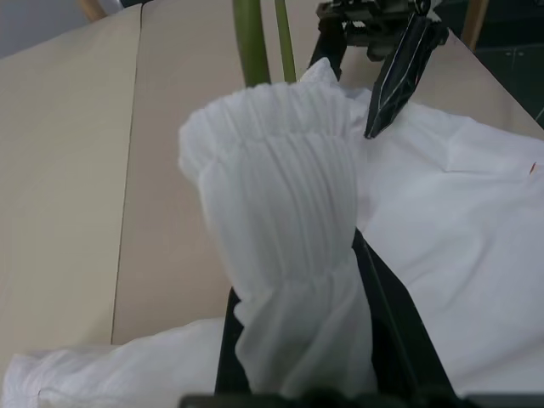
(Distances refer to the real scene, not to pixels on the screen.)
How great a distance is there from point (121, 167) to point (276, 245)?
0.37 metres

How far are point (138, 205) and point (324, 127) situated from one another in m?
0.32

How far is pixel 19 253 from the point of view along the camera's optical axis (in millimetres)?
367

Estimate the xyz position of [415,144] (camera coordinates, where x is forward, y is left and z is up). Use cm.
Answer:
(28.2, -12.0, 5.1)

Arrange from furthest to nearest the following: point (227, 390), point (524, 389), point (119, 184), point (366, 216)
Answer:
point (119, 184)
point (366, 216)
point (524, 389)
point (227, 390)

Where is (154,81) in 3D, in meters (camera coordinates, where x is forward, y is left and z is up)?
(0.471, 0.166, 0.173)

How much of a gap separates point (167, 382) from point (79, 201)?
0.28m

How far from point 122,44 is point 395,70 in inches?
20.56

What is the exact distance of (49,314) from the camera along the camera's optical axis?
31.1cm

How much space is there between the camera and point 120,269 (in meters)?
0.31

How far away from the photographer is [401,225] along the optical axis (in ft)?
0.83

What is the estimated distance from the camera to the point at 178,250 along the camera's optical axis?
0.986 ft

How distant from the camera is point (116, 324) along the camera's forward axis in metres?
0.28

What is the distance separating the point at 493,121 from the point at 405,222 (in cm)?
12.6

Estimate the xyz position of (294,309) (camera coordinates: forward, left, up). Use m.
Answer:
(0.066, -0.004, -0.021)

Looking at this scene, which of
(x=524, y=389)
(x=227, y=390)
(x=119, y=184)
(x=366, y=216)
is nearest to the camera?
(x=227, y=390)

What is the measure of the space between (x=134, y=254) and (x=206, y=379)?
16.6 cm

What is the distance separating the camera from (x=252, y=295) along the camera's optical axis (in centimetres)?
6.8

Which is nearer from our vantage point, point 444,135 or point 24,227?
point 444,135

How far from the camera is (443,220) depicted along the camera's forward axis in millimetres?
248

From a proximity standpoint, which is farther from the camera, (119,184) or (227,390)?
(119,184)

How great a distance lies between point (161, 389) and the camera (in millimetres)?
182

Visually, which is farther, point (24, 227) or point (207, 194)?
point (24, 227)
